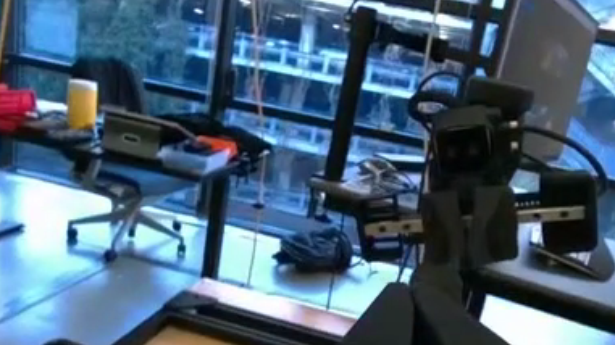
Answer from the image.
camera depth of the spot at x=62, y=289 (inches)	103.0
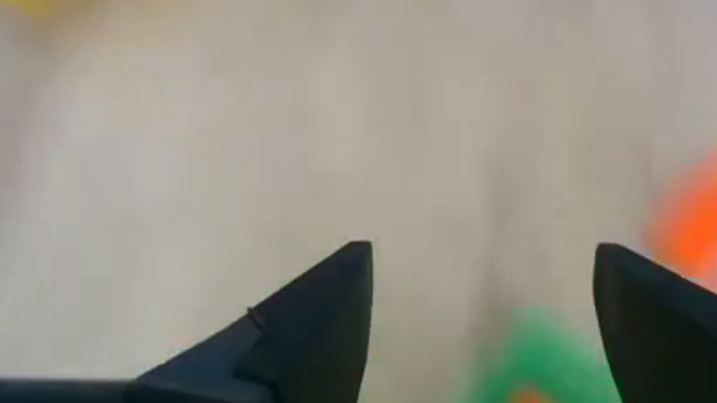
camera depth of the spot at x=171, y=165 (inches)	12.3
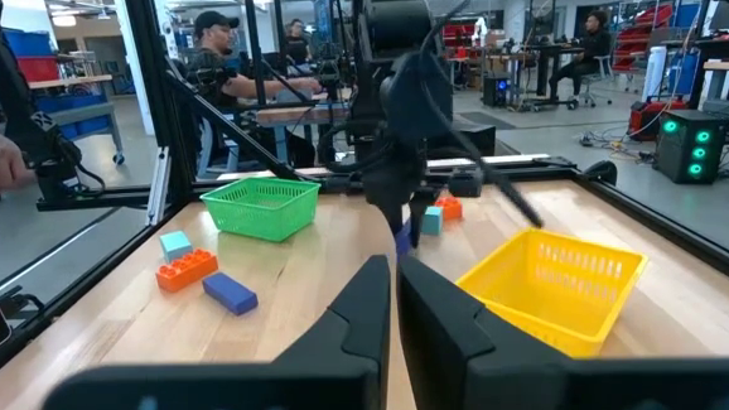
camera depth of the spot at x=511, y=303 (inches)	15.9
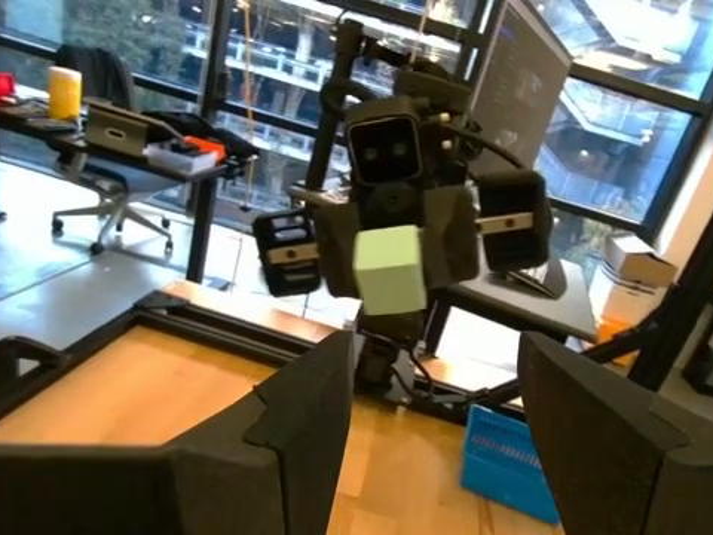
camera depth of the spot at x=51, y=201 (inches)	132.8
